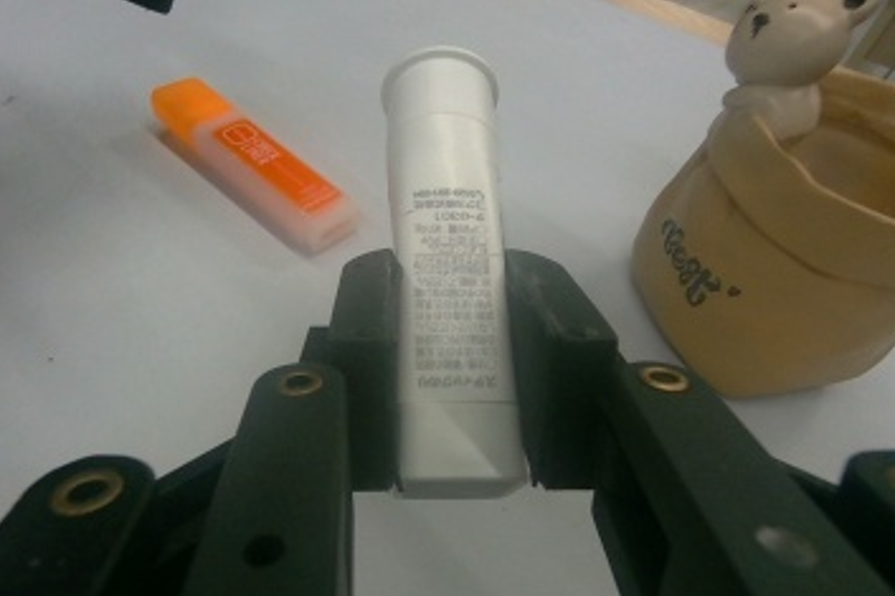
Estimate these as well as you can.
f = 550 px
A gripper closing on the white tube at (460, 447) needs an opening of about 1.6 cm.
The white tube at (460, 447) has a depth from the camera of 8.0 cm.
